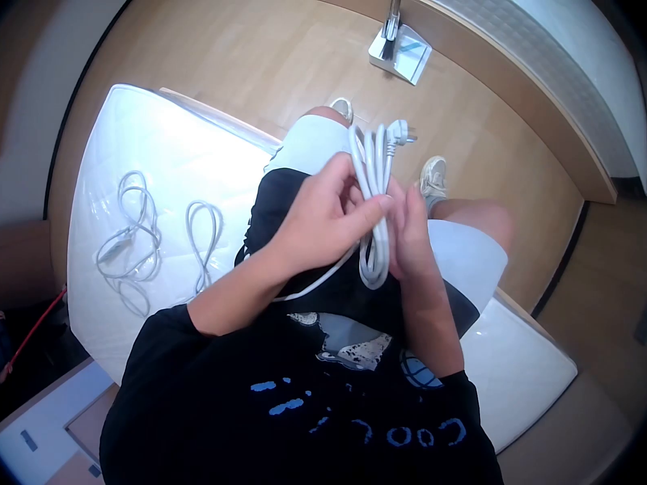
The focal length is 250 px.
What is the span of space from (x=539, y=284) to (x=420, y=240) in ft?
5.97

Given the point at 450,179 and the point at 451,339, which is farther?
the point at 450,179

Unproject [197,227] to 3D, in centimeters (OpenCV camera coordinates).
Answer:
(-27.9, -3.3, 50.0)

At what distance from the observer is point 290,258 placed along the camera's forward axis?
23.0 cm

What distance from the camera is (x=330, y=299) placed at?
0.36 meters

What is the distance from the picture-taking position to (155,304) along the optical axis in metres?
0.54

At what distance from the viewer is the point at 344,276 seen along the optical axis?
36.5cm

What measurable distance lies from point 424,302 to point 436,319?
3.2 centimetres

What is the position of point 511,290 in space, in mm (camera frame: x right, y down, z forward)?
(1112, 286, 1136)

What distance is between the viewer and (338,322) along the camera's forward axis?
31.3 cm

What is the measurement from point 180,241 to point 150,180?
0.18m

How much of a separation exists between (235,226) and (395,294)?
13.65 inches

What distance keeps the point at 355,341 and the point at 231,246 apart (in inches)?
13.31

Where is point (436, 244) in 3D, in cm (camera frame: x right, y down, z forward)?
(18.9, 0.4, 38.7)

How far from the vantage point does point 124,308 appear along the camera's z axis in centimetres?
57.7

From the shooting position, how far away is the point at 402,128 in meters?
0.27

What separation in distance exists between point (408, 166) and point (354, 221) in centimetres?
77.5

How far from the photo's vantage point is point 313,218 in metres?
0.21

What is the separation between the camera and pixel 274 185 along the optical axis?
1.257ft
